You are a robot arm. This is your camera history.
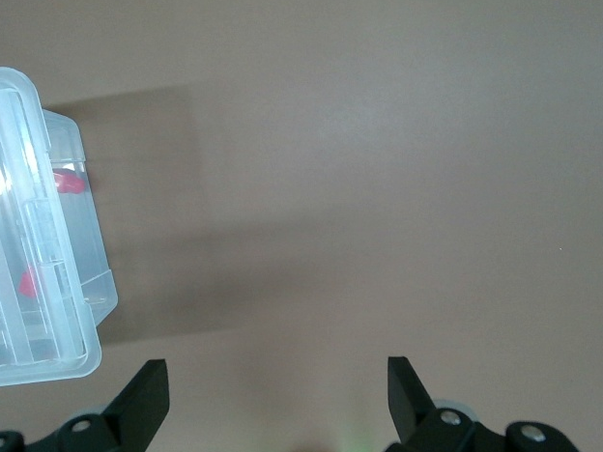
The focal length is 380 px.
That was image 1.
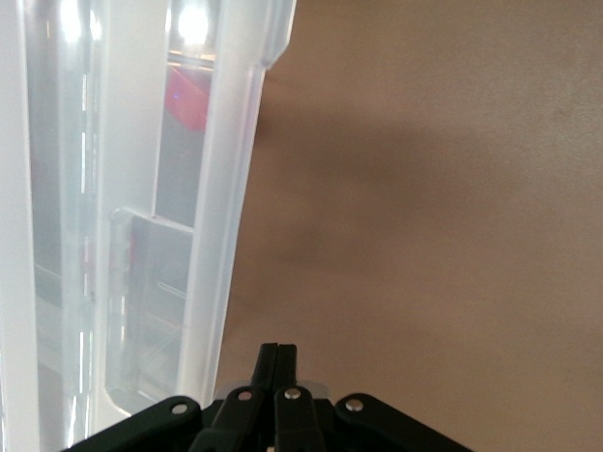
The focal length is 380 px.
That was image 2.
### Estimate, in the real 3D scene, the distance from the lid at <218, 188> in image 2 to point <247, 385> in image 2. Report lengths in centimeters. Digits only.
9.5

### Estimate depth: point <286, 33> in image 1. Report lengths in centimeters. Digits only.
57.5

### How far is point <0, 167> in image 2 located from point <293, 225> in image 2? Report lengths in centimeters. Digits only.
18.5

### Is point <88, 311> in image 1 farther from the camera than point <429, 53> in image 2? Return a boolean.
True

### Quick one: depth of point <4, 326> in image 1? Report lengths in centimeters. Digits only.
49.7

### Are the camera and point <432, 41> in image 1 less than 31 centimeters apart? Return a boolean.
False

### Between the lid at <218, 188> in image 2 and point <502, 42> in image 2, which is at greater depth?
point <502, 42> in image 2

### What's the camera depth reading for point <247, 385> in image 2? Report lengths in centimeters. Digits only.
12.3

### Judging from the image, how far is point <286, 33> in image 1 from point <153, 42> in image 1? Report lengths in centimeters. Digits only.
21.0

